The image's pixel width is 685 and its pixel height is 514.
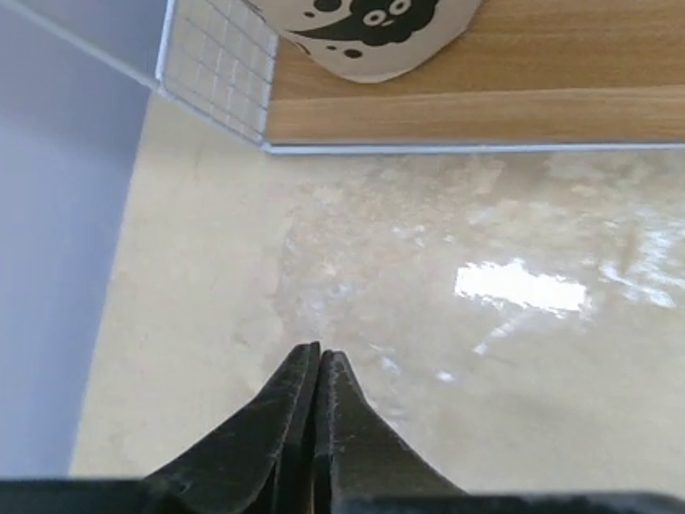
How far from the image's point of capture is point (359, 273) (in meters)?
0.288

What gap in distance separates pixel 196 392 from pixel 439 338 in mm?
128

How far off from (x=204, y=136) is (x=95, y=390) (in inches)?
5.90

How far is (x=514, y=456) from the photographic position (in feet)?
0.815

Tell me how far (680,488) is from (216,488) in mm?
210

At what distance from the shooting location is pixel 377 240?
0.941 ft

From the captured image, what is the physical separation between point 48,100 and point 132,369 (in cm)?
15.2

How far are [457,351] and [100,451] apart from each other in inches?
7.97

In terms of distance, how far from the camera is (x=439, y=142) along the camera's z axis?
0.273 metres

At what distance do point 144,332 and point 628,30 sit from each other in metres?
0.267

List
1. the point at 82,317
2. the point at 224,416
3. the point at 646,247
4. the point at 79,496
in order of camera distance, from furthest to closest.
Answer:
the point at 82,317
the point at 224,416
the point at 646,247
the point at 79,496

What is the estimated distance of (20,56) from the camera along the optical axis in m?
0.326

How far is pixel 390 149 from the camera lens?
0.287 m

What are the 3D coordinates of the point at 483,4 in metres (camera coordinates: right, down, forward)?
(0.060, -0.107, 0.267)

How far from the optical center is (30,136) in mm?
337

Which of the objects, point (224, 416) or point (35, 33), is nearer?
point (224, 416)

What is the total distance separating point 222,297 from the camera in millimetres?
318

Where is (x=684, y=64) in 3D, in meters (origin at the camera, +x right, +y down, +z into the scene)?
(0.126, -0.071, 0.230)

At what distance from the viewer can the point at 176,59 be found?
0.352 m

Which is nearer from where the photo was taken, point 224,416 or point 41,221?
point 224,416

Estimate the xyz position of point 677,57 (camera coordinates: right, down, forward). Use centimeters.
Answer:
(12.4, -7.4, 23.1)

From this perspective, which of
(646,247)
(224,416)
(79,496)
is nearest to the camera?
(79,496)
